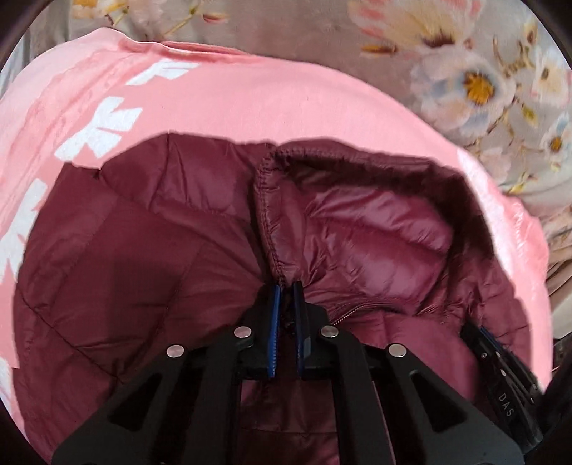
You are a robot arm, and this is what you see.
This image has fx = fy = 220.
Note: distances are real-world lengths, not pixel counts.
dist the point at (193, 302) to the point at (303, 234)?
approx 7.4 cm
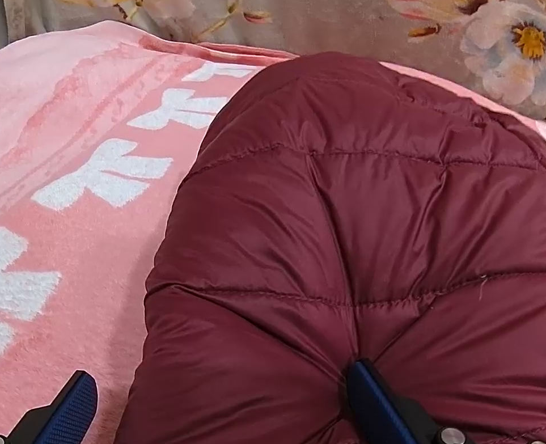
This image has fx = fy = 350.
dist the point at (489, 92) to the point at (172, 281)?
approx 61.9 cm
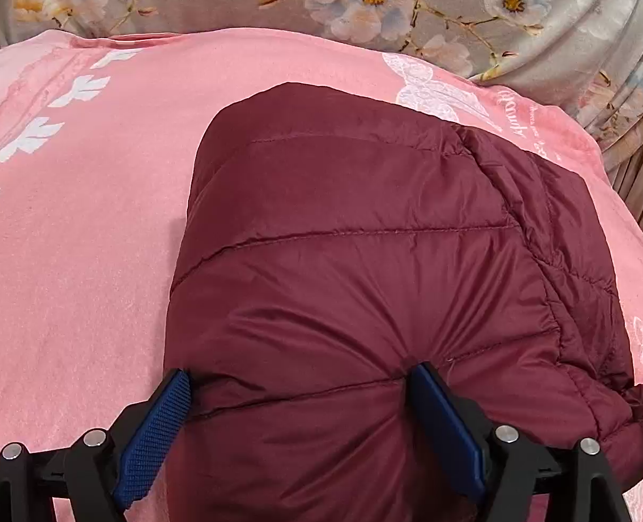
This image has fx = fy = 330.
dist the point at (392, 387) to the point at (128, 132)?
approx 38.7 cm
